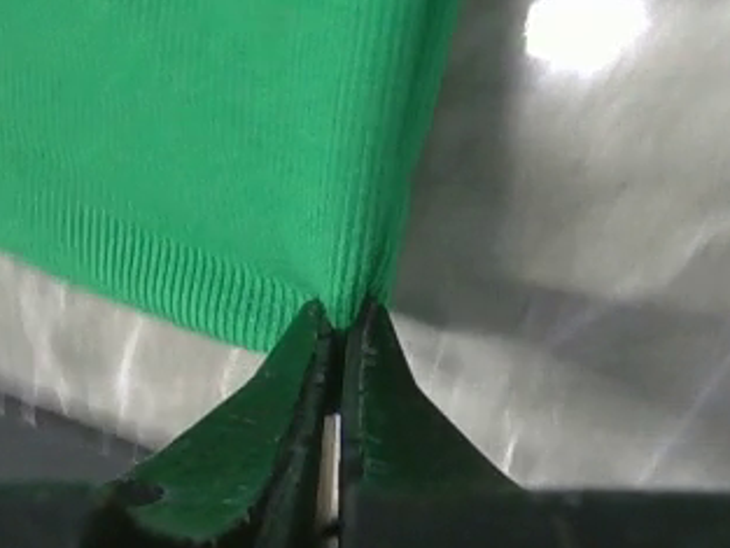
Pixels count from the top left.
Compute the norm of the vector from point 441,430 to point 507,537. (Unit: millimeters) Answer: 61
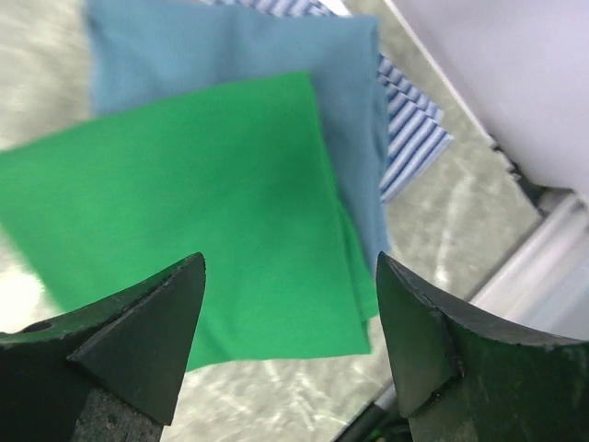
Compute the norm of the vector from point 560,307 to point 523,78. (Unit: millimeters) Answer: 234
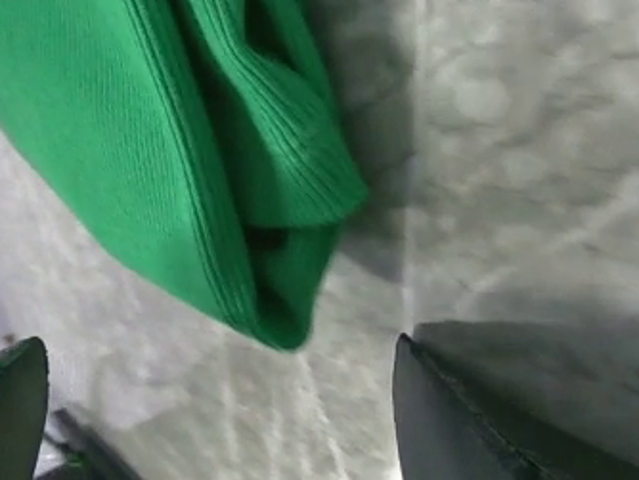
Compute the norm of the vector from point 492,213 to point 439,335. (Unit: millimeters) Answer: 32
